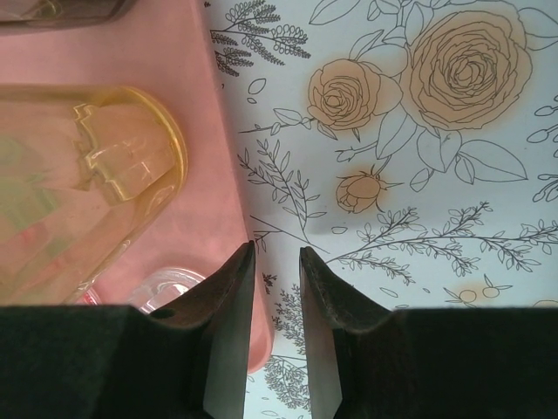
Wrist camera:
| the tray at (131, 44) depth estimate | 14 centimeters |
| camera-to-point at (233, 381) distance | 8 centimeters |
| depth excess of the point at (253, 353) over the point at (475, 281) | 5 centimeters |
